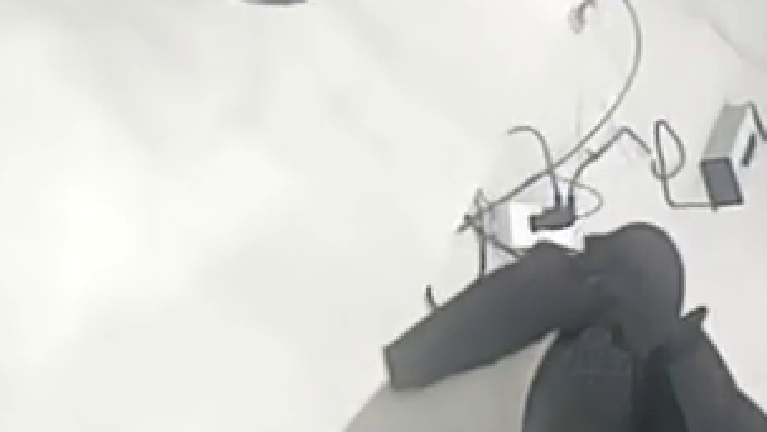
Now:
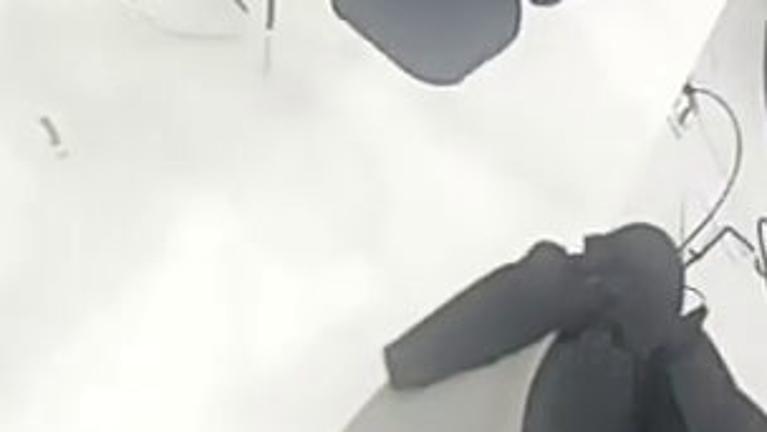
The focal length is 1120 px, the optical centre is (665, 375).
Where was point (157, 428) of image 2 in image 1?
[28, 294]
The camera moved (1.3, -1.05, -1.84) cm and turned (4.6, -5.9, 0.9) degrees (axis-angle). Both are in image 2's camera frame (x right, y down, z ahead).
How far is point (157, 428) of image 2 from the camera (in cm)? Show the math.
Same point in image 1: (28, 294)
Lens distortion: small
With the camera's turn undone = (28, 294) rotated by (-4.6, 5.9, -0.9) degrees = (173, 395)
Disparity in y = 395 - 428 = -33 px
Pixels from centre = 395 - 375 = 20 px
Depth = (focal length × move down - pixels from centre × move ahead) / disparity = (1120 × (-1.05) - 20 × (-1.84)) / (-33) = (-1176 - (-36.8)) / (-33) = -1139.2 / (-33) = 34.5 cm
